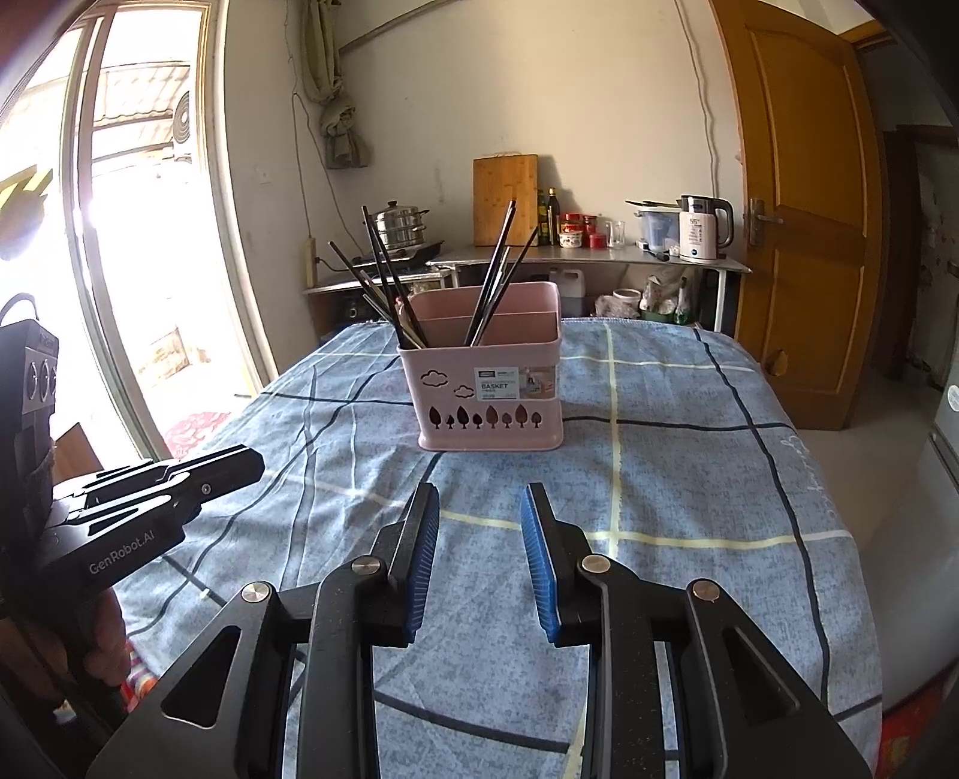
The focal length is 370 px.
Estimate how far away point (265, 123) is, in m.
1.065
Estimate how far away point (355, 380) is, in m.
0.527
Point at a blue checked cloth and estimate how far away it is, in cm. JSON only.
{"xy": [684, 471], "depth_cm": 28.9}
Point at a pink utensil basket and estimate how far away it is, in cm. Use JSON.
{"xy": [491, 396], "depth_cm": 33.8}
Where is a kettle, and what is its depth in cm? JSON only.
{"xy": [700, 244], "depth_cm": 100.6}
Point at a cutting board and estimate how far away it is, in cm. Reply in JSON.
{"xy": [501, 180], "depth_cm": 147.1}
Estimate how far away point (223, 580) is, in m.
0.232
